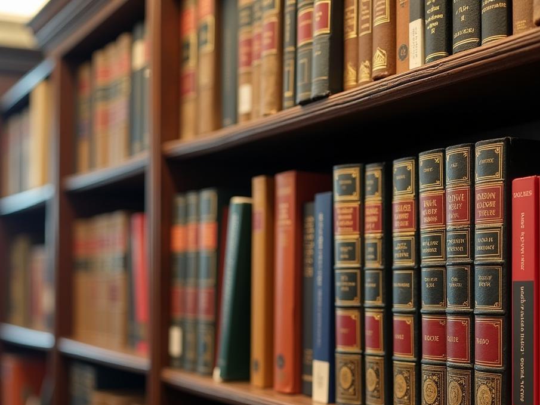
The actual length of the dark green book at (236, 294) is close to 20 centimeters.
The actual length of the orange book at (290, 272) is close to 23 centimeters.
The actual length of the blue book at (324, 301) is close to 21 centimeters.
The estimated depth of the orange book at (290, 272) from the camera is 120 centimeters.
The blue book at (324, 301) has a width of 2 centimeters.
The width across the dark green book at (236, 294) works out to 3 centimeters.
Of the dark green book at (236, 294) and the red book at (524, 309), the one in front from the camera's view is the red book.
